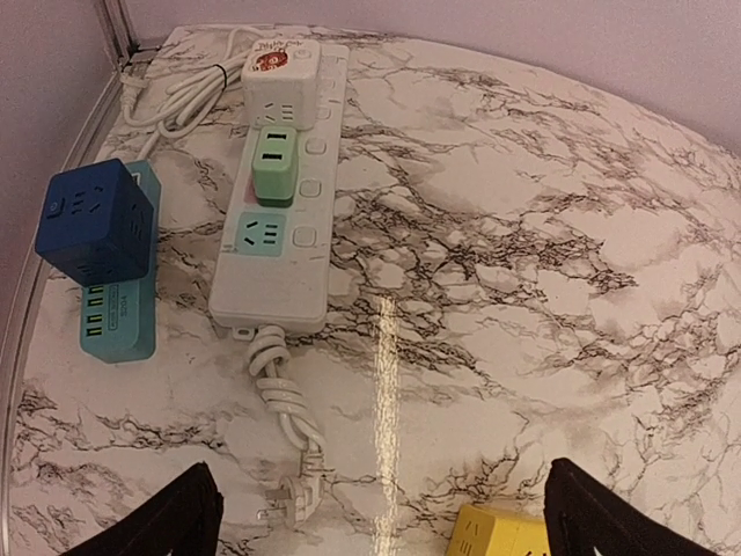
The horizontal direction the white power strip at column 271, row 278 must move in the image to reach the yellow cube adapter at column 484, row 532 is right.
In the frame, the green adapter at column 276, row 156 relative to the yellow cube adapter at column 484, row 532 is on the left.
Vertical direction of the green adapter at column 276, row 156 from the yellow cube adapter at column 484, row 532 in the frame: up
Vertical direction of the white power strip from the yellow cube adapter at column 484, row 532 in the frame: up
